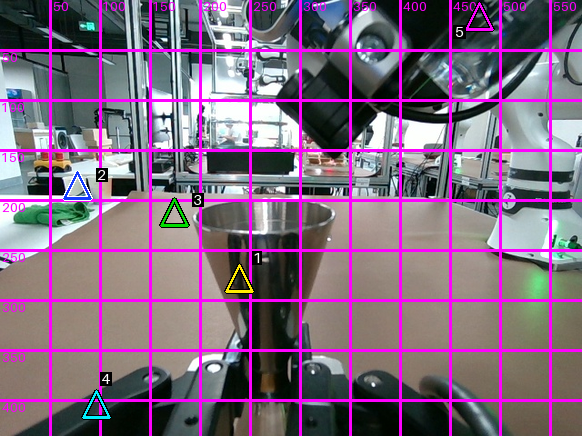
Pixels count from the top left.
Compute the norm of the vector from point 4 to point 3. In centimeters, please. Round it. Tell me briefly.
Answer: Best guess: 98 cm.
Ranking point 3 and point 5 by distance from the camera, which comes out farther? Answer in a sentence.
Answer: It's point 3.
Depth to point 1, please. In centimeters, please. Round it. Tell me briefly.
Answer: Somewhere near 11 cm.
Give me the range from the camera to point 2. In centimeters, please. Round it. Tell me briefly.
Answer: 113 cm from the camera.
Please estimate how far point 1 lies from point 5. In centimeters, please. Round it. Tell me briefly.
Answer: Roughly 16 cm in a straight line.
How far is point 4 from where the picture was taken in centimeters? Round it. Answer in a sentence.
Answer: It's about 10 cm away.
